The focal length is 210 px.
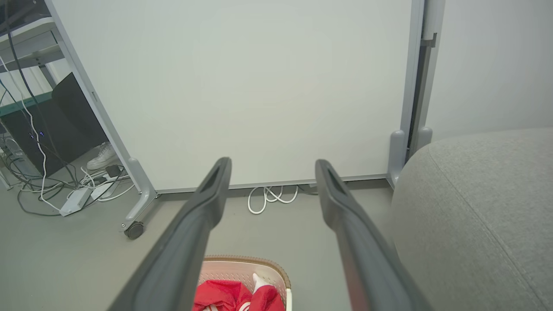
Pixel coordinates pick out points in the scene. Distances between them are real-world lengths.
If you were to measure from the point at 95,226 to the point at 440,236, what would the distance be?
3.791 ft

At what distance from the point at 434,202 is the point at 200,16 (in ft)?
2.139

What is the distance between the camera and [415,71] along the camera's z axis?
0.553 metres

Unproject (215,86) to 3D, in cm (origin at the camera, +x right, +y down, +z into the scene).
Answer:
(-17.7, -20.4, 63.0)

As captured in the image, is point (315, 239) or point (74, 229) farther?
point (74, 229)

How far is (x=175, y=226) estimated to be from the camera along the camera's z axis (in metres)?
0.070

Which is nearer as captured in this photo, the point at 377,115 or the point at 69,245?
the point at 377,115

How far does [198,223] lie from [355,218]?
55 mm

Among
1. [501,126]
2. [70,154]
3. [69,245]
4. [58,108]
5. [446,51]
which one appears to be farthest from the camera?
[70,154]

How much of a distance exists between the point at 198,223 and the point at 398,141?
71.4 centimetres

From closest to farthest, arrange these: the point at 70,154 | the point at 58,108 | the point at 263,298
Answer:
the point at 263,298 < the point at 58,108 < the point at 70,154

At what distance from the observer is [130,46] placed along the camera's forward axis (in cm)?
59.5

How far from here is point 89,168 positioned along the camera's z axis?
134.8 cm

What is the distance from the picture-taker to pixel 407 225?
37.5 cm

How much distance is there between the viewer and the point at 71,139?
137.7 centimetres

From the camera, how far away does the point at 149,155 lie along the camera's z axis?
79.0 cm

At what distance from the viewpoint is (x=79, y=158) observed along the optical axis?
4.881 feet

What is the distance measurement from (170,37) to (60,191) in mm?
1238

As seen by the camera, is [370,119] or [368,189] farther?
[368,189]

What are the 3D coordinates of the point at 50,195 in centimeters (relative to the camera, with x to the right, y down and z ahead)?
(-128.2, 23.4, 114.8)

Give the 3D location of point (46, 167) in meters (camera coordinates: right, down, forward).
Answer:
(-1.416, 0.084, 1.245)

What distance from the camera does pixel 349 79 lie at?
1.903 ft

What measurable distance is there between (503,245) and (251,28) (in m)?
0.618
